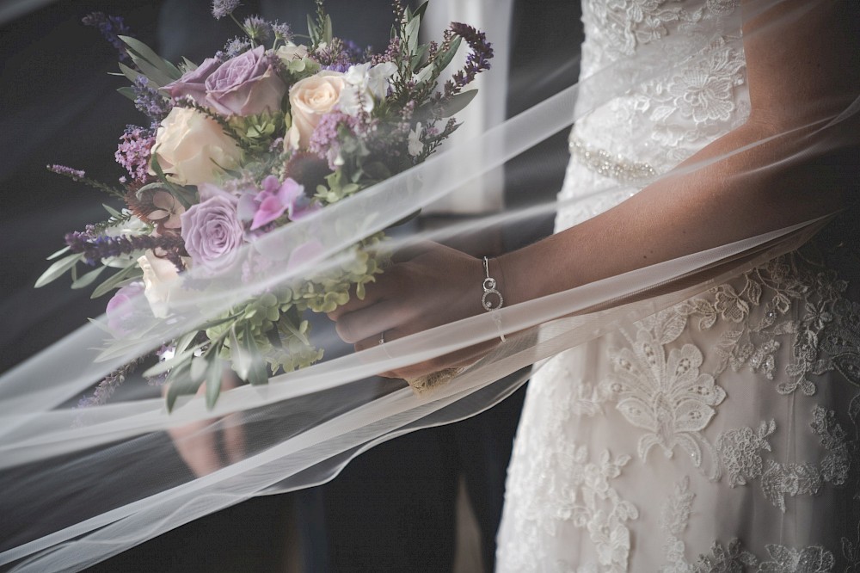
Prompt: The cream rose @ column 193, row 147 — how wide is it in reality (cm)?
Response: 6.1 cm

Prompt: The length of the silver bracelet @ column 490, row 296 is what (cm)?
Response: 6.5 cm

Prompt: What's the 3D distance the cream rose @ column 193, row 147 to the silver bracelet @ column 490, row 296 (cm)?
Response: 23.9 cm

